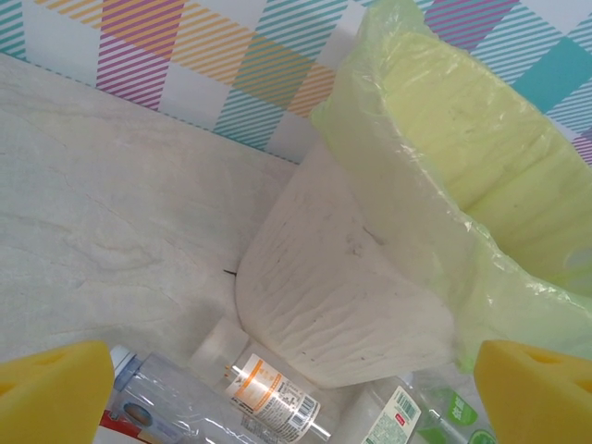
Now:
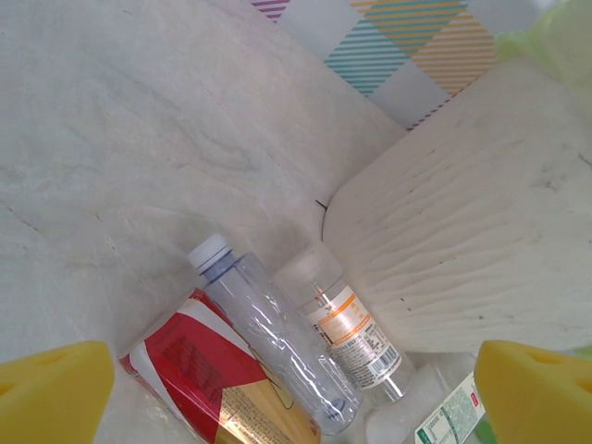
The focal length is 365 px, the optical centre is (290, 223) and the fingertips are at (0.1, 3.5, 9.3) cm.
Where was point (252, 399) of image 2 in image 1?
out of view
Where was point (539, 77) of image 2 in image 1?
[330, 159]
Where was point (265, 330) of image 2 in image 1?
[175, 425]
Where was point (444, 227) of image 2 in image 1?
[306, 291]
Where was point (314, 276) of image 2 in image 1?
[219, 355]
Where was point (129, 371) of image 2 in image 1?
out of view
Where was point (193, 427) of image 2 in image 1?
out of view
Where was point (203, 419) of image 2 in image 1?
out of view
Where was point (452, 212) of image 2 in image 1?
[307, 278]
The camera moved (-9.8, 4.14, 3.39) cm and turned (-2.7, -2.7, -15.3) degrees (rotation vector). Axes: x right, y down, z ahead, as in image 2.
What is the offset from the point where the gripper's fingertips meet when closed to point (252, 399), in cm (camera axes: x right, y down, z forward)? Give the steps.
In image 1: out of view, so can't triangulate
Depth ≈ 23.0 cm
Right of the camera ≈ -2.5 cm
Down from the camera ≈ 11.2 cm
Offset = (right, down, depth) − fingertips = (-2.5, 11.2, 23.0) − (0.1, 3.5, 9.3) = (-2.6, 7.7, 13.7) cm
Is that point where the fingertips would close? no
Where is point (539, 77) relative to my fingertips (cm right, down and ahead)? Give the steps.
In image 1: (330, 159)
Lens distortion: small
Corrected for the turn = (330, 159) rotated by (2.7, 2.7, 15.3) degrees = (366, 156)
Parallax in x = 366 − 539 = -173 px
Pixels from centre = 366 − 290 = 76 px
Depth = (focal length × move right − pixels from centre × move ahead) ÷ parallax = (365 × (-9.8) − 76 × 3.39) ÷ (-173) = (-3577 − 257.64) ÷ (-173) = -3834.64 ÷ (-173) = 22.2 cm
Right of the camera ≈ 15.4 cm
Down from the camera ≈ -9.0 cm
Offset = (right, down, depth) − fingertips = (15.4, -9.0, 22.2) − (0.1, 3.5, 9.3) = (15.3, -12.5, 12.9) cm
Is that point where the fingertips would close? no
